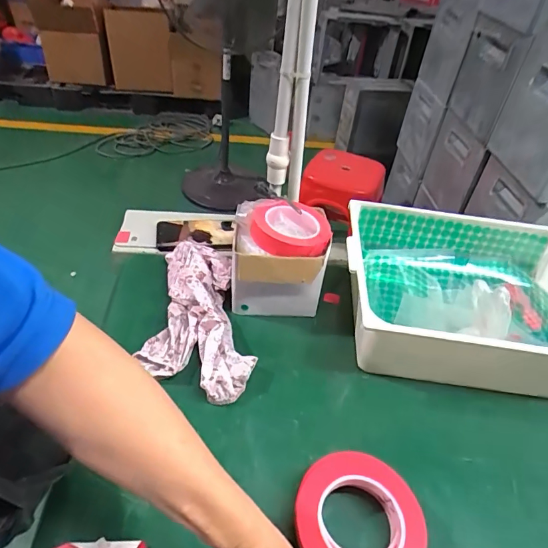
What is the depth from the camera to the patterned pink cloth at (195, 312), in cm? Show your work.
Edges: (207, 245), (164, 378)
Actual size across the view: about 20.1 cm
Size in pixels = sqrt((207 - 164)^2 + (378 - 245)^2) = 140 px
Focal length: about 420 px
Distance from the camera = focal length * actual size / size in pixels = 420 * 20.1 / 140 = 60.3 cm
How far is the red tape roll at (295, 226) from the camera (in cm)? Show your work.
Edges: (249, 228), (331, 228)
Actual size across the view: about 11.8 cm
Size in pixels = 331 - 249 = 82 px
Distance from the camera = focal length * actual size / size in pixels = 420 * 11.8 / 82 = 60.4 cm
